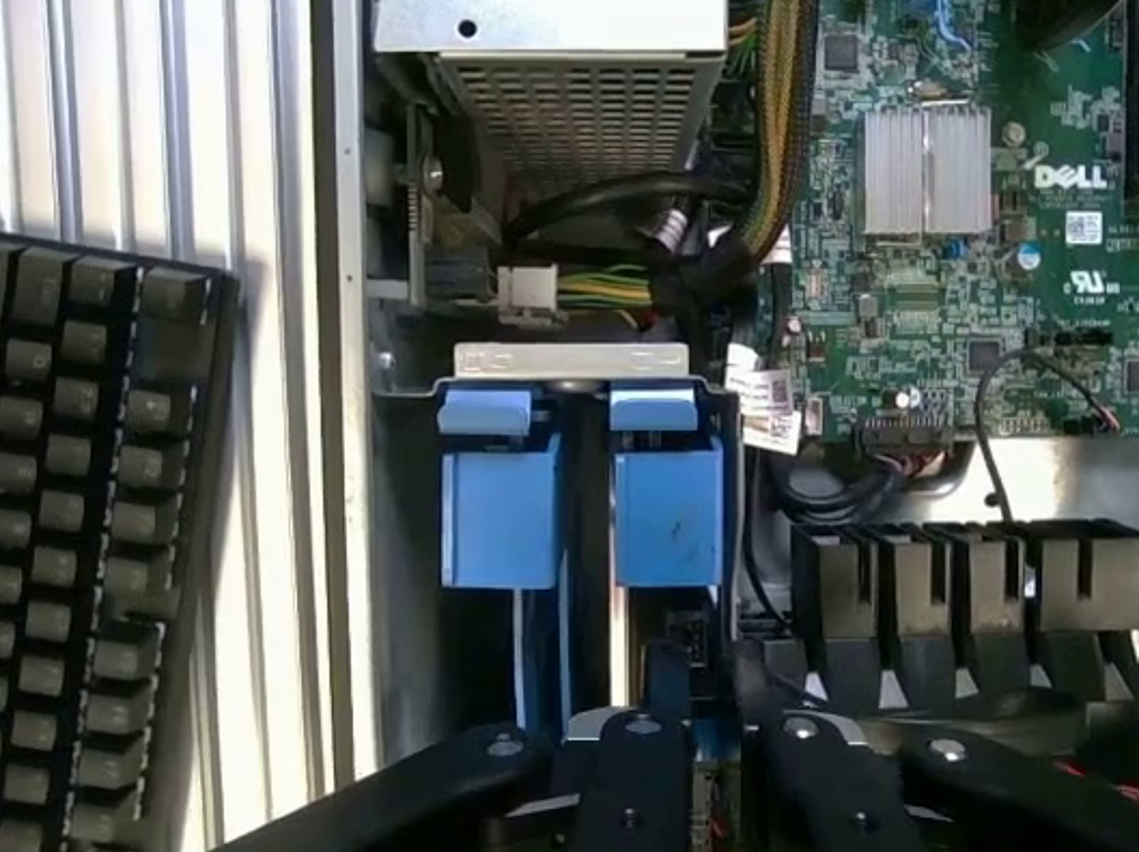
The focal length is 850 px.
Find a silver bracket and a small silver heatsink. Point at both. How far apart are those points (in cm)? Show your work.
Silver bracket: pixel (573, 362), depth ≈ 16.1 cm
Small silver heatsink: pixel (926, 168), depth ≈ 29.0 cm
Difference across the image ≈ 13.4 cm
Depth difference = 29.0 − 16.1 = 12.9 cm
Straight-line distance = √(difference across the image² + depth difference²) = √(13.4² + 12.9²) = 18.6 cm
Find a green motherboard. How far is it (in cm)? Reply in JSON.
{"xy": [1025, 203], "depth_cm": 30.0}
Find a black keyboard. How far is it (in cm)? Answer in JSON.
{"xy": [59, 569], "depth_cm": 28.3}
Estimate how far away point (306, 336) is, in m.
0.321
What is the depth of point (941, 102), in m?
0.293
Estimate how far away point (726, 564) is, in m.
0.166
